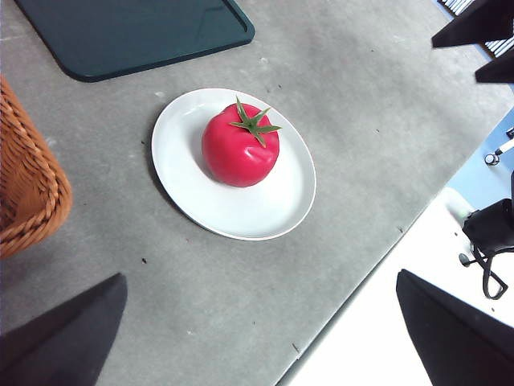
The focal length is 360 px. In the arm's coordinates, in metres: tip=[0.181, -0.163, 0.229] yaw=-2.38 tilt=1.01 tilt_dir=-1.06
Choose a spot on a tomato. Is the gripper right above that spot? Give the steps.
Tomato: at (239, 138)
Spot straight below the gripper: (164, 374)
Gap right in the image ≈ 0.029 m
Gap up in the image ≈ 0.192 m
Image right, in the arm's axes = (cos(yaw), sin(yaw)) = (cos(-2.38), sin(-2.38)) = (-0.724, -0.690)
Image up, in the arm's axes = (-sin(yaw), cos(yaw)) = (0.690, -0.724)
Move = gap right · image right + gap up · image up = 0.029 · (-0.724, -0.690) + 0.192 · (0.690, -0.724) = (0.111, -0.159) m
Goal = tip + move = (0.181, -0.163) + (0.111, -0.159) = (0.292, -0.322) m
Length of the move = √(0.111² + (-0.159)²) = 0.194 m
Lined up (within 0.02 m)? 0.194 ≥ 0.02, so no
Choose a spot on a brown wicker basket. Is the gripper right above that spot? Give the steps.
Brown wicker basket: at (34, 185)
Spot straight below the gripper: (164, 374)
Gap right in the image ≈ -0.117 m
Gap up in the image ≈ 0.106 m
Image right, in the arm's axes = (cos(yaw), sin(yaw)) = (cos(-2.38), sin(-2.38)) = (-0.724, -0.690)
Image up, in the arm's axes = (-sin(yaw), cos(yaw)) = (0.690, -0.724)
Move = gap right · image right + gap up · image up = -0.117 · (-0.724, -0.690) + 0.106 · (0.690, -0.724) = (0.158, 0.004) m
Goal = tip + move = (0.181, -0.163) + (0.158, 0.004) = (0.339, -0.159) m
Length of the move = √(0.158² + 0.004²) = 0.158 m
Lined up (within 0.02 m)? 0.158 ≥ 0.02, so no
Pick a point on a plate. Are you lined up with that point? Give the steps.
Plate: at (263, 211)
Spot straight below the gripper: (164, 374)
Gap right in the image ≈ 0.078 m
Gap up in the image ≈ 0.160 m
Image right, in the arm's axes = (cos(yaw), sin(yaw)) = (cos(-2.38), sin(-2.38)) = (-0.724, -0.690)
Image up, in the arm's axes = (-sin(yaw), cos(yaw)) = (0.690, -0.724)
Move = gap right · image right + gap up · image up = 0.078 · (-0.724, -0.690) + 0.160 · (0.690, -0.724) = (0.054, -0.170) m
Goal = tip + move = (0.181, -0.163) + (0.054, -0.170) = (0.235, -0.333) m
Length of the move = √(0.054² + (-0.170)²) = 0.178 m
Lined up (within 0.02 m)? 0.178 ≥ 0.02, so no
